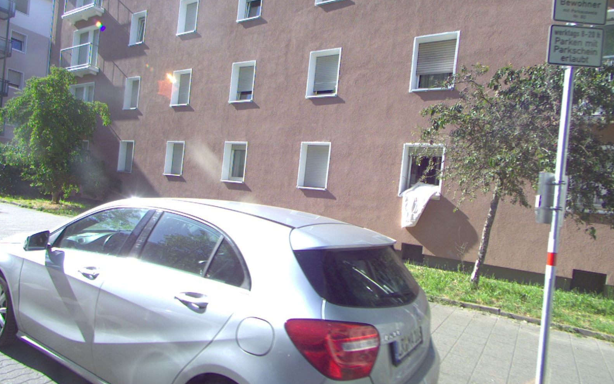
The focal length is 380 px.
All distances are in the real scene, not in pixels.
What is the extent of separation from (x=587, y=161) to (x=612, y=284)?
3995 mm

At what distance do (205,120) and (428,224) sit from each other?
8983 millimetres

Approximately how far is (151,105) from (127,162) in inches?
120

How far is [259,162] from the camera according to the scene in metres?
13.0

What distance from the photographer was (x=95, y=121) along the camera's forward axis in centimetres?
1844

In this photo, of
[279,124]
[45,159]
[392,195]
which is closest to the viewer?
[392,195]

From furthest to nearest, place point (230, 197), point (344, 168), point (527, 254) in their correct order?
point (230, 197) → point (344, 168) → point (527, 254)

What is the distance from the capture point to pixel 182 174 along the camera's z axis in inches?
592

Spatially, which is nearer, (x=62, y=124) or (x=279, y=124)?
(x=279, y=124)

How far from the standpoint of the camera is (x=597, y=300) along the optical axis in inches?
298

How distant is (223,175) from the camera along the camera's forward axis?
1396 centimetres

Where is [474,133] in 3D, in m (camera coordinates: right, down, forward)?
(2.87, -0.96, 6.72)

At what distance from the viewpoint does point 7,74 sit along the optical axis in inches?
1134

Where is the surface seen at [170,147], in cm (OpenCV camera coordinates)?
(-570, -177, 1574)

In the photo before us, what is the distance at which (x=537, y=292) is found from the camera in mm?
7459

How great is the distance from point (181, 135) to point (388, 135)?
8.55 m

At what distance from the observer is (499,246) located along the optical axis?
9.12 metres

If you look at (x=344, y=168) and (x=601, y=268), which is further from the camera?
(x=344, y=168)

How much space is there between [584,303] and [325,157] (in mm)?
7383

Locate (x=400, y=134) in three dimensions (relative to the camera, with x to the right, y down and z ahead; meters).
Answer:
(2.54, -1.51, 10.60)

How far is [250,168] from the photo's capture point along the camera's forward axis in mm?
13236

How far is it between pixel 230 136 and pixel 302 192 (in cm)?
371

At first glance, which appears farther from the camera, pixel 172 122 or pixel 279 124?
pixel 172 122
